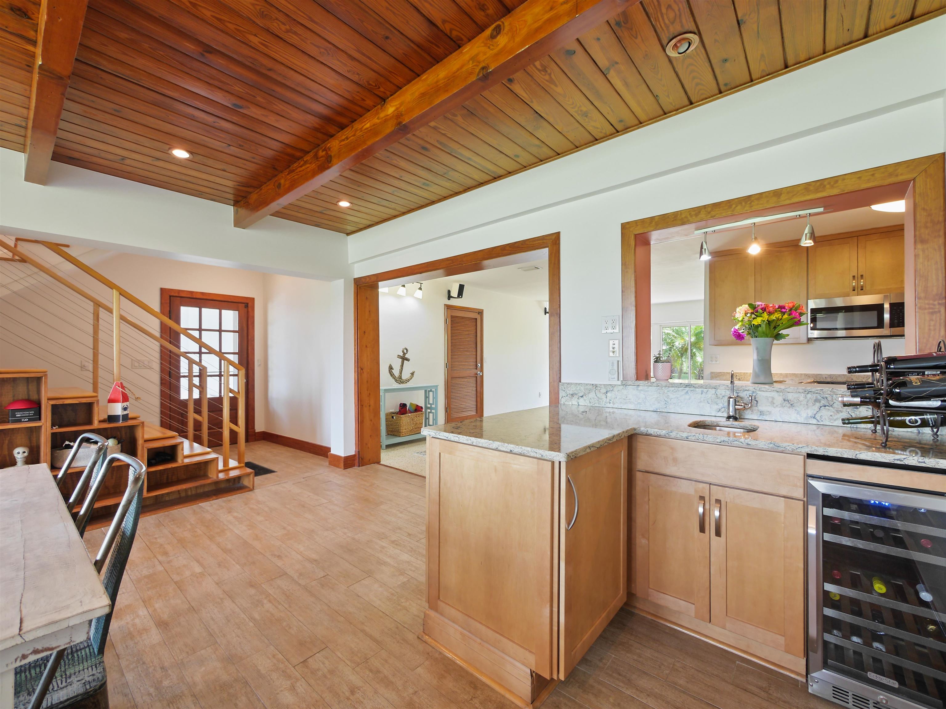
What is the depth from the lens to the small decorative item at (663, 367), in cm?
236.1
